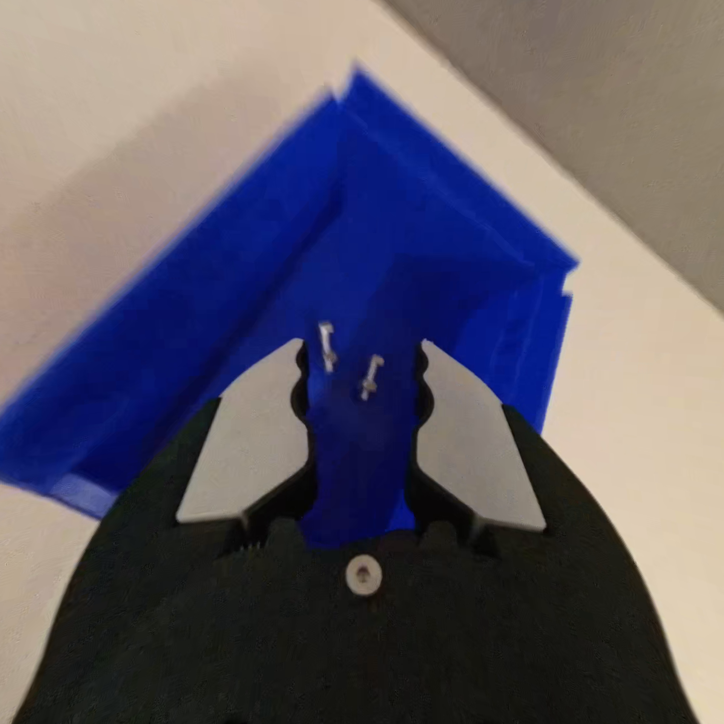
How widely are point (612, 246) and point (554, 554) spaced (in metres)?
0.569

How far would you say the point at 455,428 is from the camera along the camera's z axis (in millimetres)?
80

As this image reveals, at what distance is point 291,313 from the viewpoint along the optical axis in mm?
254

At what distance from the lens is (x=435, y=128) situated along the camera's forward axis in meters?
0.372

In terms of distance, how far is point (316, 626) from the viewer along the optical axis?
43mm

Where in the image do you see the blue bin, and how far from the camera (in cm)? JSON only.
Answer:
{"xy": [196, 352], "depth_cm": 20.0}

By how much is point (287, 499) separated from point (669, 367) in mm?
581

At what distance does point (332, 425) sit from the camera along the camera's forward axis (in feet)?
0.799

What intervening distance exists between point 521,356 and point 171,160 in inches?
12.44

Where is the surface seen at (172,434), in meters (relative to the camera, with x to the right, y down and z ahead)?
(-0.128, 0.049, 0.205)

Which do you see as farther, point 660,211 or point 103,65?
point 660,211

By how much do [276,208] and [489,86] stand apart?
1.378 ft

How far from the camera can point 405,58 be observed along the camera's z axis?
0.381 metres

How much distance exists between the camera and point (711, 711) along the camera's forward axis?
0.309 m

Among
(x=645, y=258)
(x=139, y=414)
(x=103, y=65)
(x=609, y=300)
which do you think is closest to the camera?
(x=139, y=414)

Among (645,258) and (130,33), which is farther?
(645,258)

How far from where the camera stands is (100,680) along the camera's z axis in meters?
0.038

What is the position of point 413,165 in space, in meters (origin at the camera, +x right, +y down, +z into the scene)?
(0.039, -0.150, 0.232)
